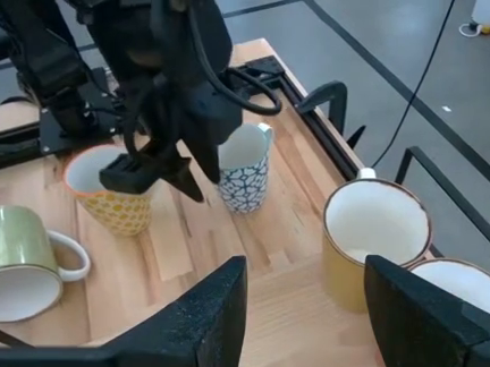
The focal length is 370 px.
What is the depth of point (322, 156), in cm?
59.8
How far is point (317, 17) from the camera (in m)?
2.672
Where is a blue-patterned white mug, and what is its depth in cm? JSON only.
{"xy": [244, 152], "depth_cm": 47.6}
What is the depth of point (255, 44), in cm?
80.8
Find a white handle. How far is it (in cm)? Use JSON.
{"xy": [69, 275], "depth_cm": 45.5}
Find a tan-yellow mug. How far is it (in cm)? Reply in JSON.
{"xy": [377, 224], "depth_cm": 32.4}
